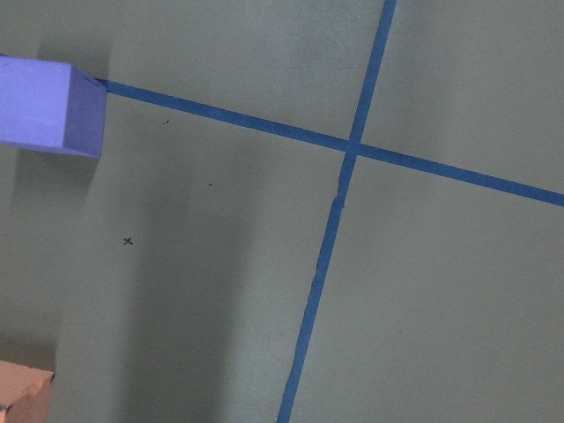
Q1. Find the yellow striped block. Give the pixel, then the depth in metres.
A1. No yellow striped block in view.

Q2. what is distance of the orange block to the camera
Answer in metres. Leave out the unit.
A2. 0.305

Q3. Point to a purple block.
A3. (44,104)

